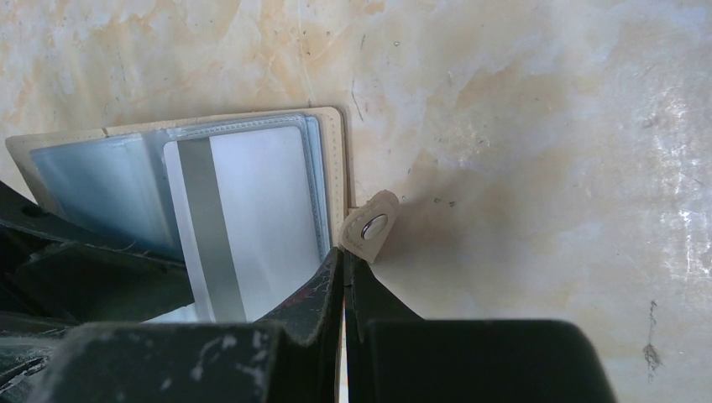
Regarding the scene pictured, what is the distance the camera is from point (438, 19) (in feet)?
0.39

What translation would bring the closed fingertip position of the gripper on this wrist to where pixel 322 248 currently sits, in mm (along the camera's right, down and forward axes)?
(-10, -2, 3)

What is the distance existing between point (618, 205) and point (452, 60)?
0.220 feet

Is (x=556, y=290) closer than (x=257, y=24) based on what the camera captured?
Yes

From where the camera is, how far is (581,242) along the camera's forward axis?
0.369 feet

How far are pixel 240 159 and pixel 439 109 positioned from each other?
80 mm

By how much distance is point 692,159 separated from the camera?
9.6 centimetres

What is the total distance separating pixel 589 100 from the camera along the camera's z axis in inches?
4.07

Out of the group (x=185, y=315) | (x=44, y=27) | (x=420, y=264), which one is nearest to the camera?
(x=420, y=264)

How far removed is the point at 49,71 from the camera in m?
0.23

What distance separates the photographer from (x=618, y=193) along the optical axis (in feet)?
0.34

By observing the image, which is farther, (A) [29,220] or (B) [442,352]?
(A) [29,220]

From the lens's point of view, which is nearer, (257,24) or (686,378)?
(686,378)

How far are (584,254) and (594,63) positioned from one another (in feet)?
0.19

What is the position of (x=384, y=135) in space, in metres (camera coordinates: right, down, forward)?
(0.010, -0.025, 0.135)

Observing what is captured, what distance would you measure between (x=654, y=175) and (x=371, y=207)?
0.09 metres

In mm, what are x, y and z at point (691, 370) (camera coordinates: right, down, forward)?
(99, 49, 106)

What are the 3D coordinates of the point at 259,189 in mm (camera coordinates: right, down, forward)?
(-39, -6, 149)

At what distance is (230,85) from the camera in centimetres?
16.4

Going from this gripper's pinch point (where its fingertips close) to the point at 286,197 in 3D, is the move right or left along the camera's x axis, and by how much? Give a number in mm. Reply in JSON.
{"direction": "left", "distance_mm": 24}

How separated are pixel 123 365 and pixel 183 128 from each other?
0.14 metres

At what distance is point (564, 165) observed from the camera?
4.33 inches

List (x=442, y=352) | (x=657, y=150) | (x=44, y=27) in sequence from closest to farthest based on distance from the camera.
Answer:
(x=442, y=352)
(x=657, y=150)
(x=44, y=27)

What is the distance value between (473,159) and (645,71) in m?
0.05

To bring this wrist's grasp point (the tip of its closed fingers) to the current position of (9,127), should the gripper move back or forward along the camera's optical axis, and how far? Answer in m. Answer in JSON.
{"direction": "forward", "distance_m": 0.122}

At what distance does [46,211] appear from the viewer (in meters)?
0.17

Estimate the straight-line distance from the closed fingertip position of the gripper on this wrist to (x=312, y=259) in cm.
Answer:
1.5
